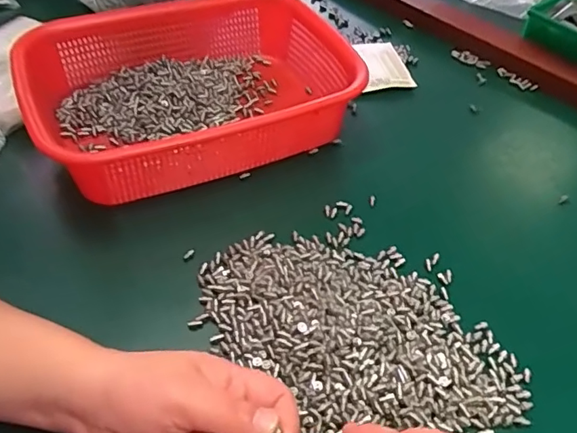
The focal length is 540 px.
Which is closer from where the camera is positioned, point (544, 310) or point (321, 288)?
point (321, 288)

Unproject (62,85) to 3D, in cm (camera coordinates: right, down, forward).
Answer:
(-22.3, -13.0, 53.4)

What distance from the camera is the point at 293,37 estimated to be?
0.585 metres

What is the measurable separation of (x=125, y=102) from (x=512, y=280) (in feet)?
1.530

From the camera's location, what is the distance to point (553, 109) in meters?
0.583

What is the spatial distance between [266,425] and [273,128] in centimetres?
24.2

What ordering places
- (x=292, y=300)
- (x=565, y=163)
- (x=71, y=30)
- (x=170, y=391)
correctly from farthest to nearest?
(x=565, y=163) > (x=71, y=30) > (x=292, y=300) > (x=170, y=391)

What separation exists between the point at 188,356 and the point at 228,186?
0.708 ft

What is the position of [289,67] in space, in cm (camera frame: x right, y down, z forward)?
(0.2, -16.8, 60.4)

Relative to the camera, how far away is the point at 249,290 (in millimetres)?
398

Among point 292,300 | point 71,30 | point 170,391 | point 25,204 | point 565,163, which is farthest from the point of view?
point 565,163

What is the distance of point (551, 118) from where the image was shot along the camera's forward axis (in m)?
0.582

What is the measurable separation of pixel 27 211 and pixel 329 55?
0.338m

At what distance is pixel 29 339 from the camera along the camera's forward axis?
0.312 meters

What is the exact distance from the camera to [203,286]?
0.405 meters

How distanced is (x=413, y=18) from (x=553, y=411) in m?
0.511

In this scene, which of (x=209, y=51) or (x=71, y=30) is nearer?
(x=71, y=30)

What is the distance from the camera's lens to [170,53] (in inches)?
23.06

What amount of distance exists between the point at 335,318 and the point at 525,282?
34.4 centimetres

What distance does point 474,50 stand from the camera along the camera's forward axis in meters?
0.630

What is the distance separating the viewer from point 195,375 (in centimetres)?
28.8

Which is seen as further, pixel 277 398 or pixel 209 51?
pixel 209 51

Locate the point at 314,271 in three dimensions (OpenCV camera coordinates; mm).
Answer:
(20, 41, 409)
